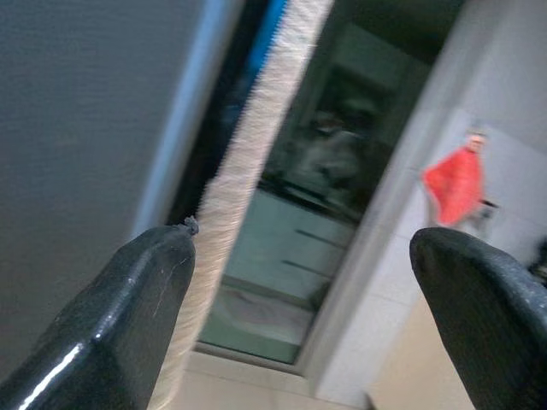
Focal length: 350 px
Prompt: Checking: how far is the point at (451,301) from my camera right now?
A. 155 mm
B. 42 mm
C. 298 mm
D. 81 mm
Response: D. 81 mm

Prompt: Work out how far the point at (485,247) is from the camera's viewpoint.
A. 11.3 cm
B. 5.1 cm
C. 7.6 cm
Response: C. 7.6 cm

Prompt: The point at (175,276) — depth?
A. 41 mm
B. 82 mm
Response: B. 82 mm

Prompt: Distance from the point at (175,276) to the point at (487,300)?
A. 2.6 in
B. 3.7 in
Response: A. 2.6 in

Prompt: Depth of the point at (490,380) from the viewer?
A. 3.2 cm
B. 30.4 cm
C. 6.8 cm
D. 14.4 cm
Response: C. 6.8 cm

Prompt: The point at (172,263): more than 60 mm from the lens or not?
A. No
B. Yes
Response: B. Yes

